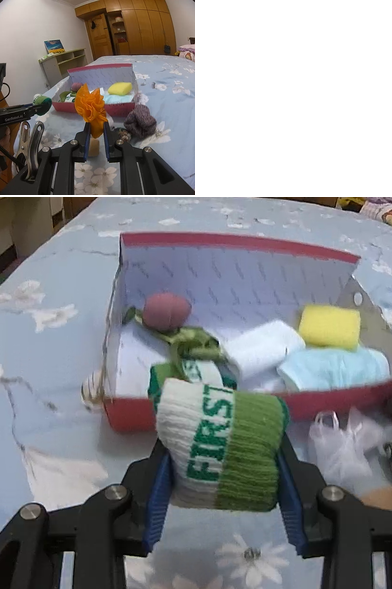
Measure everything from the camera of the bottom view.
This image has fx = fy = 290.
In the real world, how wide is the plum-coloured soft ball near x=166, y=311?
44 millimetres
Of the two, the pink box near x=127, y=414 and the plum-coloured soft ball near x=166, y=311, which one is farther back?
The plum-coloured soft ball
